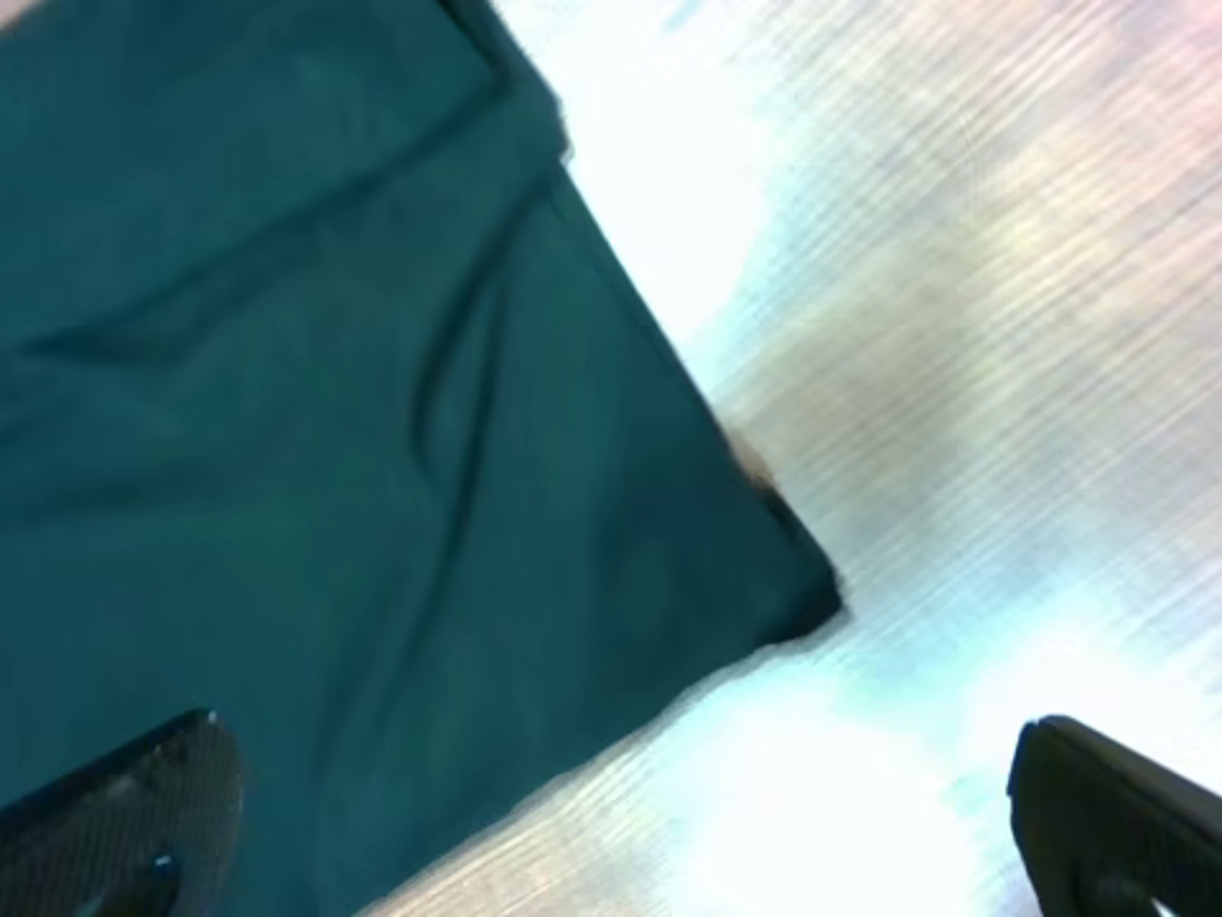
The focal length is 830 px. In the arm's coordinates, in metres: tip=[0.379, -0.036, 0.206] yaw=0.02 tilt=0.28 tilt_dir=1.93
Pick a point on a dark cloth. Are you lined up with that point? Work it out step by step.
Dark cloth: at (271, 449)
Spot straight below the gripper: (681, 453)
Error right in the picture ≈ -0.162 m
Error up in the picture ≈ -0.003 m
Picture right, in the arm's axes = (cos(yaw), sin(yaw)) = (cos(0.02), sin(0.02)) = (1.000, 0.020)
Picture up, in the arm's axes = (-sin(yaw), cos(yaw)) = (-0.020, 1.000)
Move = error right * picture right + error up * picture up = -0.162 * (1.000, 0.020) + (-0.003) * (-0.020, 1.000) = (-0.162, -0.006) m
Target = tip + move = (0.379, -0.036) + (-0.162, -0.006) = (0.217, -0.042) m
Distance to move = sqrt((-0.162)^2 + (-0.006)^2) = 0.162 m
Lined up (within 0.02 m)? 0.162 >= 0.02, so no
